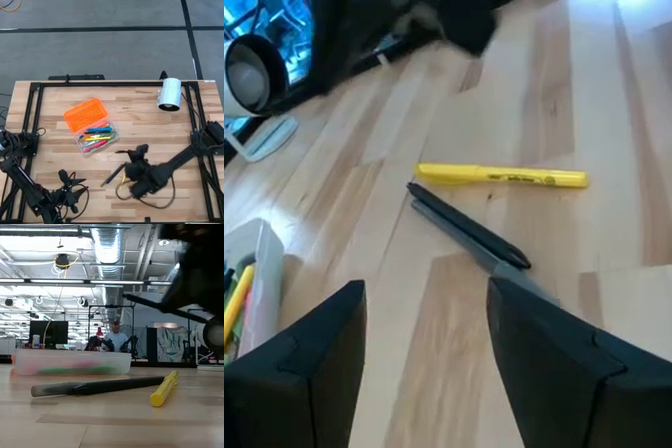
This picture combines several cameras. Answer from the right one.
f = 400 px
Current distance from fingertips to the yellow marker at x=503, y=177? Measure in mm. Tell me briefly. Something like 189mm.
